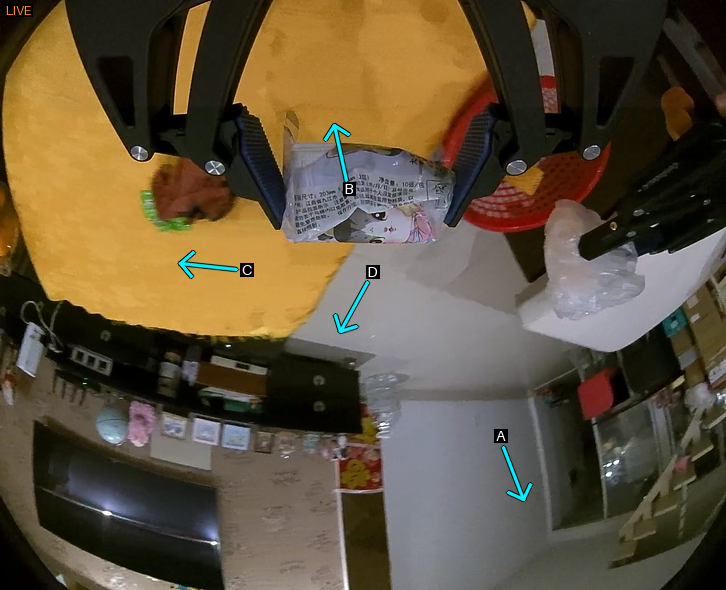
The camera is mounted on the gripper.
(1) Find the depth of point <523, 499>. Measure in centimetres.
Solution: 207.0
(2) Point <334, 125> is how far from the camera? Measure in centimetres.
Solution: 21.1
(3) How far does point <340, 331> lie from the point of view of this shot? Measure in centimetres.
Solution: 130.7
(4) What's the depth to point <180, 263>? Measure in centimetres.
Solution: 33.0
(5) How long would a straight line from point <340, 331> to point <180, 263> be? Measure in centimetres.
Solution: 101.4
